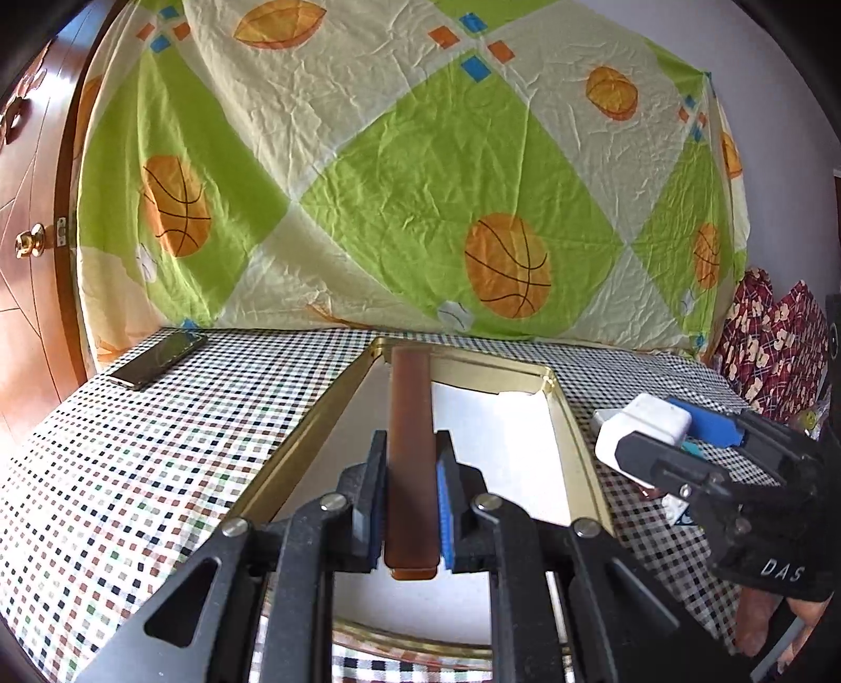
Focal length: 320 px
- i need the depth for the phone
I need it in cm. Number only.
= 32.4
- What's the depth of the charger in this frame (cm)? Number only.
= 11.0
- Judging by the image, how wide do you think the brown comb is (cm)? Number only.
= 1.6
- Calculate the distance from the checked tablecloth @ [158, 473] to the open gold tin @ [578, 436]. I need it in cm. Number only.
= 32.5
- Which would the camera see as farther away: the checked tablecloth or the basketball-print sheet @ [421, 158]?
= basketball-print sheet
